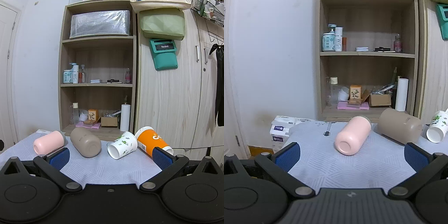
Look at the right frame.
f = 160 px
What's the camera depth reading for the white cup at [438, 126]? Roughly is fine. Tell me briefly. 36 centimetres from the camera.
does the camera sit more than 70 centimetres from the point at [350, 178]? No.
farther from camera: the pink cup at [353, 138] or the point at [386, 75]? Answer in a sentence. The point at [386, 75] is further.
